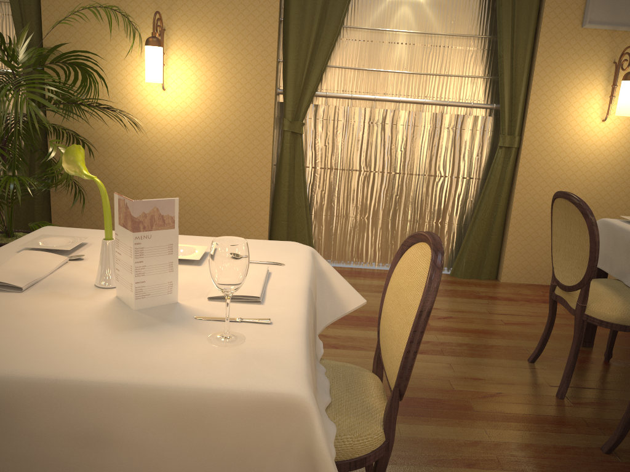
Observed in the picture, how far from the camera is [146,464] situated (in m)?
1.04

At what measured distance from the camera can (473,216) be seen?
423cm

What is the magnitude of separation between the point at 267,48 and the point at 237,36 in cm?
22

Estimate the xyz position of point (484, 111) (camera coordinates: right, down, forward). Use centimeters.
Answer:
(130, -96, 419)

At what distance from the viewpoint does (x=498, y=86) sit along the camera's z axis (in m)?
4.15

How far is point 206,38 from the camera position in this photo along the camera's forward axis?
384cm

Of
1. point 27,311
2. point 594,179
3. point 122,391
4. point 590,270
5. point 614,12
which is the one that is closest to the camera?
point 122,391

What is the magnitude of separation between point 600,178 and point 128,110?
3.53 meters

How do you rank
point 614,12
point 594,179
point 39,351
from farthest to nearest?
point 594,179 → point 614,12 → point 39,351

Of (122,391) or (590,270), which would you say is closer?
(122,391)

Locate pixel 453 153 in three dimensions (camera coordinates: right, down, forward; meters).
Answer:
(1.07, -0.64, 4.23)

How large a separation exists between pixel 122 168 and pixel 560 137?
325cm

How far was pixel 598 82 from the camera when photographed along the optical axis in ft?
12.9

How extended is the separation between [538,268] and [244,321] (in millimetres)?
3509

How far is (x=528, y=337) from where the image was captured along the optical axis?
3.25 meters

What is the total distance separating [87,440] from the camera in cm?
103

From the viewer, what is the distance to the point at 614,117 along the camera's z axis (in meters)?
3.98

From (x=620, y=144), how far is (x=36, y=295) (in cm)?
405

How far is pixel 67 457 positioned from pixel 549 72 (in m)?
3.92

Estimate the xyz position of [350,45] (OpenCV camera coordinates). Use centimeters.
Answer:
(26, -142, 407)

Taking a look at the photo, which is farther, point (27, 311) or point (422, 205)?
point (422, 205)

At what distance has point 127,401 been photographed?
1015 millimetres
